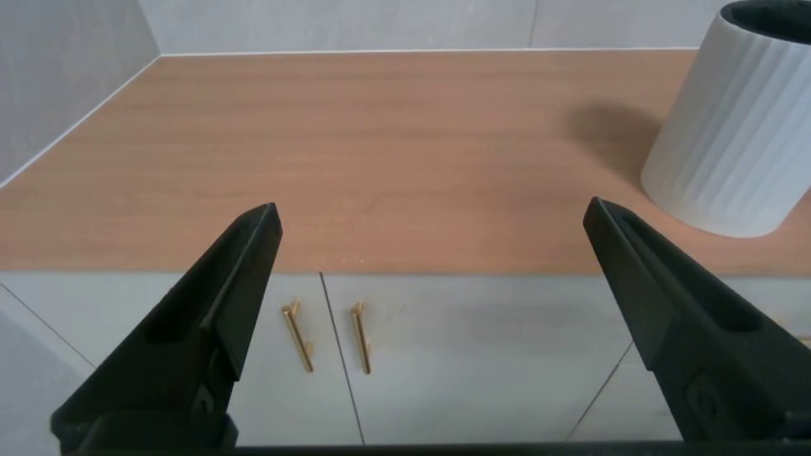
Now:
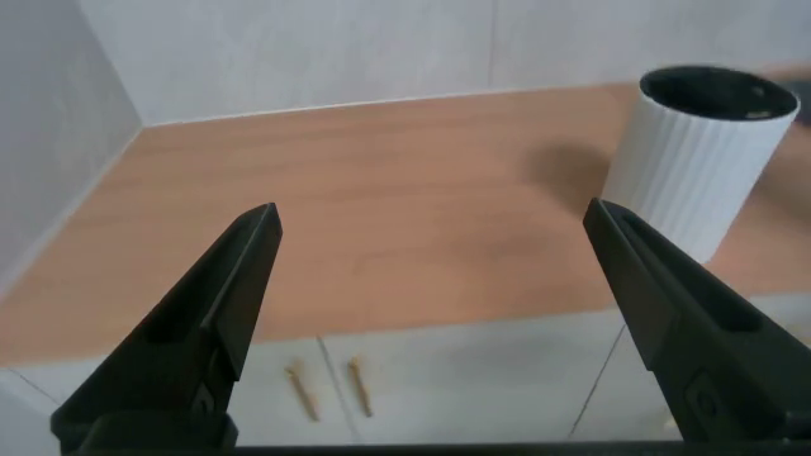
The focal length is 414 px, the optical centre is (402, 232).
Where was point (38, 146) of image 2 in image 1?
[43, 53]
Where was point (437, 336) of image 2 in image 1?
[453, 286]
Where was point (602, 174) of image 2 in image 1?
[651, 137]
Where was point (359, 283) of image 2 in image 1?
[371, 221]
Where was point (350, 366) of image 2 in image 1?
[353, 312]
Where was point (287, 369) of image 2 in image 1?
[284, 308]
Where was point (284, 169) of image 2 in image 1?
[302, 105]
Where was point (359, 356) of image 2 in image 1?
[364, 302]
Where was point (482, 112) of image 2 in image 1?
[519, 67]
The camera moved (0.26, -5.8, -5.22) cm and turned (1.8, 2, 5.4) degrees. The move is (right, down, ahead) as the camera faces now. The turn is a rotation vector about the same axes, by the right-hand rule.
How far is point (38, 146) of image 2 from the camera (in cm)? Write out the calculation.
Same point in image 1: (43, 53)
Lens distortion: small
With the camera's turn undone = (43, 53) rotated by (-1.8, -2, -5.4) degrees = (6, 98)
Parallax in y = 98 − 146 = -48 px
Pixels from centre = 98 − 232 = -134 px
Depth = (focal length × move down − pixels from centre × move ahead) ÷ parallax = (414 × (-5.8) − (-134) × (-5.22)) ÷ (-48) = (-2401.2 − 699.48) ÷ (-48) = -3100.68 ÷ (-48) = 64.6 cm
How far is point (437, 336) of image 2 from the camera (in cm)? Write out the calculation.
Same point in image 1: (453, 286)
Lens distortion: small
With the camera's turn undone = (453, 286) rotated by (-1.8, -2, -5.4) degrees = (444, 295)
Parallax in y = 295 − 336 = -41 px
Pixels from centre = 295 − 232 = 63 px
Depth = (focal length × move down − pixels from centre × move ahead) ÷ parallax = (414 × (-5.8) − 63 × (-5.22)) ÷ (-41) = (-2401.2 − (-328.86)) ÷ (-41) = -2072.34 ÷ (-41) = 50.5 cm
